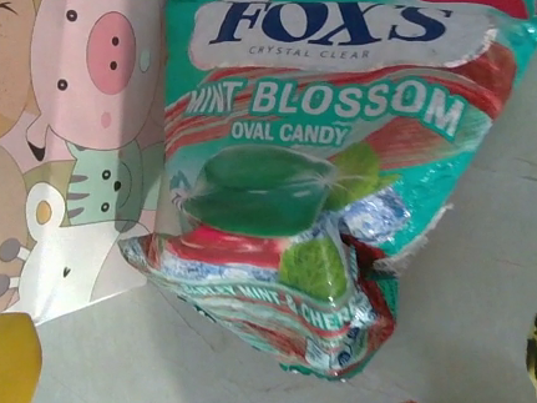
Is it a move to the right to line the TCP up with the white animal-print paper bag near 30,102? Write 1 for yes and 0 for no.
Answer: 0
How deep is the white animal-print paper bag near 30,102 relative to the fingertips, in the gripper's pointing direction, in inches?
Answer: 3.0 inches forward.
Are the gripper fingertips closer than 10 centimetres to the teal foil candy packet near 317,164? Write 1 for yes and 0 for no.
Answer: 1
